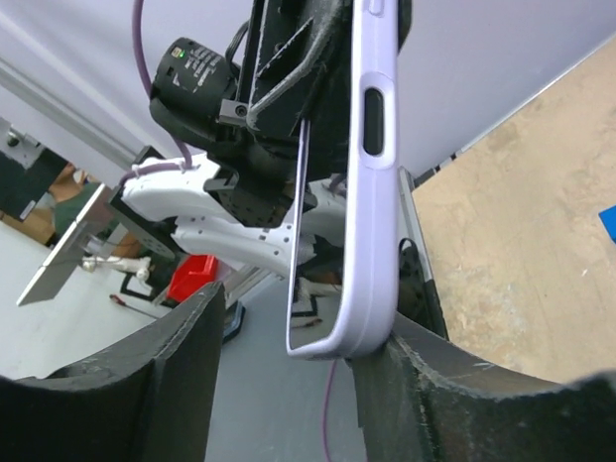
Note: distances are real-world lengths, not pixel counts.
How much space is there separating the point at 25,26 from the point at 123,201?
18.05 inches

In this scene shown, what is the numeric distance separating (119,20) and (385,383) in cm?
76.3

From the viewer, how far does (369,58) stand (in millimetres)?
109

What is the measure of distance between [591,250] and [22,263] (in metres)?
2.931

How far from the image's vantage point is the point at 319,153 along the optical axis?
202mm

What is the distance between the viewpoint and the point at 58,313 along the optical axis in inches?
99.12

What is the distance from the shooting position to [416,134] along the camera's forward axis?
693mm

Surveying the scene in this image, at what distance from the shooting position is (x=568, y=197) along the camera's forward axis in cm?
45.2

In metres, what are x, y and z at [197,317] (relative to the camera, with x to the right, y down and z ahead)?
(-0.027, 0.021, 0.105)

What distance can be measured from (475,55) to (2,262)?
2.784 m

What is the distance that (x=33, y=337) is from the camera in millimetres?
2341

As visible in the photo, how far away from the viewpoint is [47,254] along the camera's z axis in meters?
2.682

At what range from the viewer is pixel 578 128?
19.52 inches

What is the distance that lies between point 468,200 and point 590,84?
188 millimetres

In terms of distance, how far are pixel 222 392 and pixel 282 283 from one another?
0.225 meters

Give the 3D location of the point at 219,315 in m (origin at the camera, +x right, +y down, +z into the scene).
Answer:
(-0.028, 0.027, 0.136)

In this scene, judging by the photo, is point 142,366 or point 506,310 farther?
point 506,310

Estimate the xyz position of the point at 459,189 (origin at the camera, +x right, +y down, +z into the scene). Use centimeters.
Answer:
(20.5, -5.6, 59.7)

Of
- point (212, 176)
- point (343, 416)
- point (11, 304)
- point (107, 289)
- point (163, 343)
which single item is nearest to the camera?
point (163, 343)

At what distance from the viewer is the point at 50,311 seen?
8.164ft

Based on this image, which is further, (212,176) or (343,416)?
(343,416)

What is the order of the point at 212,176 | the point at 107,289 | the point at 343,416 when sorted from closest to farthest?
the point at 212,176 < the point at 343,416 < the point at 107,289

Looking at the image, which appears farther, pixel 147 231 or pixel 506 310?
pixel 147 231
